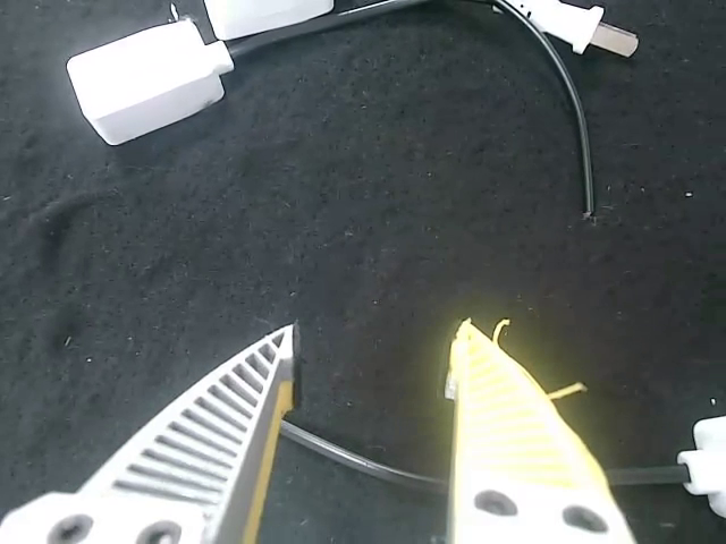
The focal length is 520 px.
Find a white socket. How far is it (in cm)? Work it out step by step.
Pixel: (146, 79)
Edges: (80, 107), (226, 48)
Span in pixels = √((226 − 80)² + (107 − 48)²) = 157 px
Physical span ≈ 5.6 cm
Distance from the camera = focal length × physical span ÷ span in pixels = 520 × 5.6 ÷ 157 = 18.5 cm
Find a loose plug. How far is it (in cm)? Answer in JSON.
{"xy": [574, 23], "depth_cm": 18.3}
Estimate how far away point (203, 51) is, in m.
0.19
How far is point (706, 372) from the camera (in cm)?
16.1
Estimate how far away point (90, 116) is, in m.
0.18
